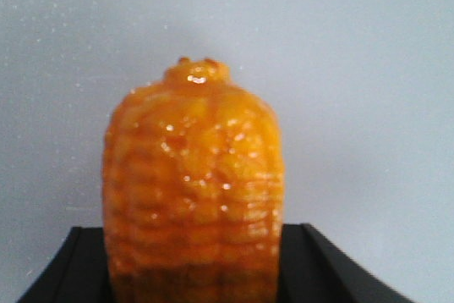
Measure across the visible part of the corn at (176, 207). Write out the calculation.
Real span ≈ 3.8 cm
Edge pixels: (103, 207), (281, 207)
Apparent span = 281 − 103 = 178 px
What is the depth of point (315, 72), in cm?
12.8
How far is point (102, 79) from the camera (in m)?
0.122
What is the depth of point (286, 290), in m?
0.088
